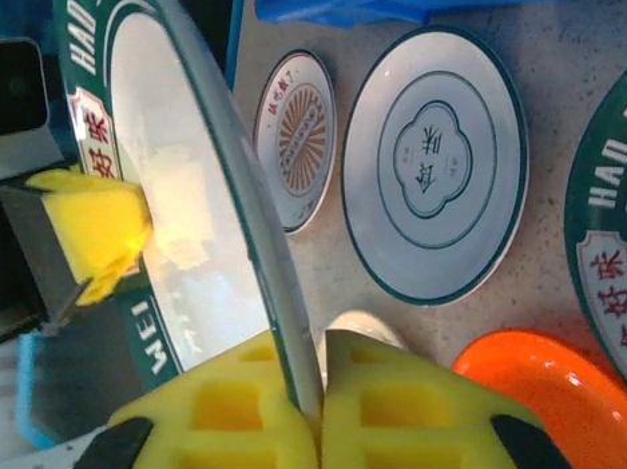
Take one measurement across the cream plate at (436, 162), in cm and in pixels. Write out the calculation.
True size ≈ 17.2 cm
Edge pixels: (435, 28), (435, 302)
Apparent size = 302 - 28 = 274 px
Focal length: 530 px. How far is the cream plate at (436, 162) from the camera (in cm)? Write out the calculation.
Distance from the camera = focal length · true size / apparent size = 530 · 17.2 / 274 = 33.3 cm
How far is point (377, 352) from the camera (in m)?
0.079
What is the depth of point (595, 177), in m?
0.235
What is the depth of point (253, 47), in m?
0.665
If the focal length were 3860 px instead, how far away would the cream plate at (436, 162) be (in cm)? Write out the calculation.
Distance from the camera = focal length · true size / apparent size = 3860 · 17.2 / 274 = 242.3 cm
